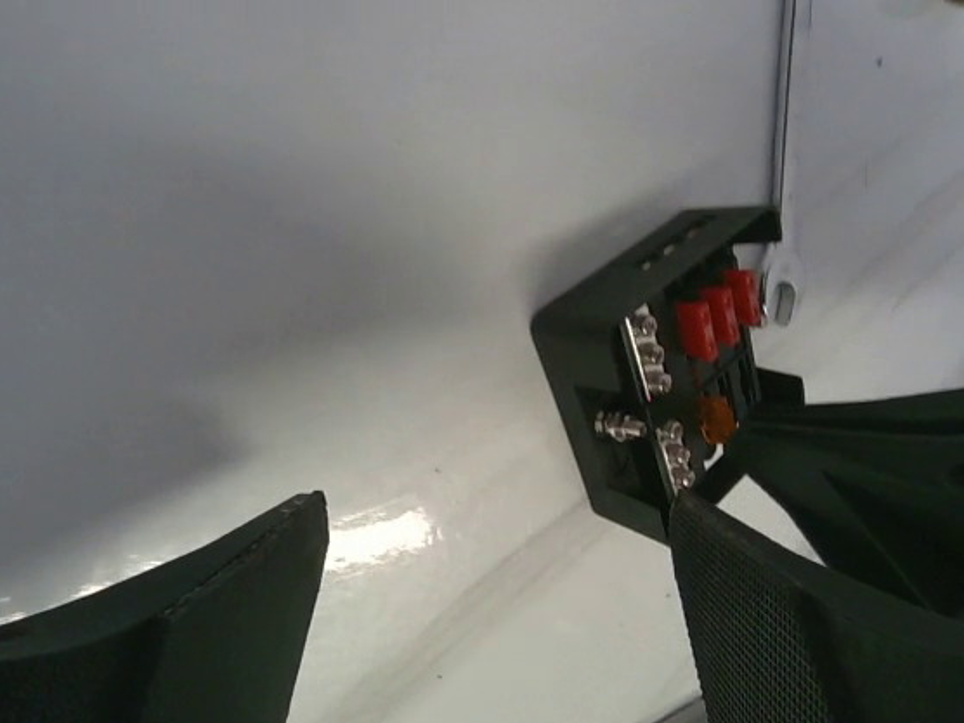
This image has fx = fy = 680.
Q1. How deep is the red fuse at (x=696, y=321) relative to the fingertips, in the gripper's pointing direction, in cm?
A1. That'd be 7.4 cm.

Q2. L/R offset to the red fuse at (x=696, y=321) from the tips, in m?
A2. Probably 0.067 m to the right.

